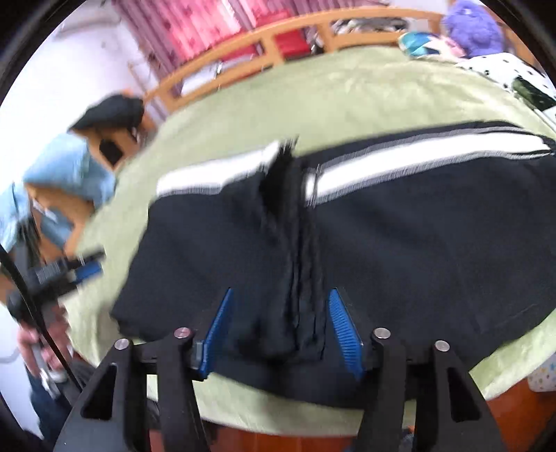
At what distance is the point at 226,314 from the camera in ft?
0.31

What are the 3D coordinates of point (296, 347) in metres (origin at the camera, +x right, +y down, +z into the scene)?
(0.010, 0.080, 0.141)

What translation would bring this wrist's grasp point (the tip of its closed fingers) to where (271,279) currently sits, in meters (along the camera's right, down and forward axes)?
(-0.010, -0.003, 0.042)

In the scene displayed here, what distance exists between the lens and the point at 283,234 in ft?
0.61

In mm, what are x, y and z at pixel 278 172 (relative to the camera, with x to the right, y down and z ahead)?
(-3, -66, 211)

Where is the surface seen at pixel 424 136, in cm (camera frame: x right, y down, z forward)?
(15.6, -11.0, 17.7)

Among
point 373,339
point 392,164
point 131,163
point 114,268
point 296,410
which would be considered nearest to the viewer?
point 373,339

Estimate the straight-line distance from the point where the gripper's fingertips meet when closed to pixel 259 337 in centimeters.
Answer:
5.0

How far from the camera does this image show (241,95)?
0.69 meters

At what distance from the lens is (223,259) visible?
0.19 meters

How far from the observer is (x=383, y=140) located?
7.90 inches

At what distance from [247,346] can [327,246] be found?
103 millimetres

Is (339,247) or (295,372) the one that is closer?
(295,372)

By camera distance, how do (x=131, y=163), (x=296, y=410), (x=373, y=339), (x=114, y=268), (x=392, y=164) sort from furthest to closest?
(x=131, y=163) > (x=114, y=268) > (x=392, y=164) > (x=296, y=410) > (x=373, y=339)

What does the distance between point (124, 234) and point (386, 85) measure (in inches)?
28.41

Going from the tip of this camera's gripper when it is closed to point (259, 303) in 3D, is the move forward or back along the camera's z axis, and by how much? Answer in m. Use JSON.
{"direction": "forward", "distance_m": 0.036}

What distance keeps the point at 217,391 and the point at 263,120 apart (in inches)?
19.94

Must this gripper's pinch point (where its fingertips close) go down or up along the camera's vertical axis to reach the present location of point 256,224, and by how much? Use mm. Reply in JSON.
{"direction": "up", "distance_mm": 49}

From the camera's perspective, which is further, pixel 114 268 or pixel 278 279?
pixel 114 268

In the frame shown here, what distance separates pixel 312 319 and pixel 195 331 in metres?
0.09

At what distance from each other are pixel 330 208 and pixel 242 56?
6.797 ft

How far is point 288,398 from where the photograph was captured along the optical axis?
13.2 cm

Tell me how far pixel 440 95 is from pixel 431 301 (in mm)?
459

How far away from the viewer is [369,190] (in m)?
0.18

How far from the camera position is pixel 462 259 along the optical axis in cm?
11.6

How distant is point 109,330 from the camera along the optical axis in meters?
0.23

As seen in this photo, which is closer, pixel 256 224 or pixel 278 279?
pixel 278 279
